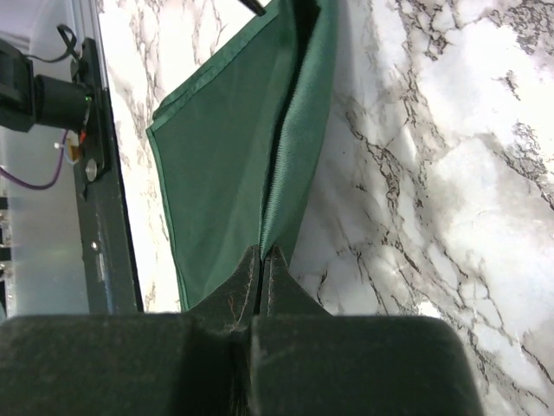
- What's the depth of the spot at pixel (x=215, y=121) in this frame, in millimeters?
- 295 millimeters
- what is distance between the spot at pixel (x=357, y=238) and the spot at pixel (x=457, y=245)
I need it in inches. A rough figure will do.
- 2 inches
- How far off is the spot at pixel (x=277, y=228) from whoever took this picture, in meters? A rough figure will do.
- 0.14 meters
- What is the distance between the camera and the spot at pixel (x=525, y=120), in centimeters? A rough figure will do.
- 15 centimeters
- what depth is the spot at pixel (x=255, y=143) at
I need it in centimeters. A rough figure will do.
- 26 centimeters
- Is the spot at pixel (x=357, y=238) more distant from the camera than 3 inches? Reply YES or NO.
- YES
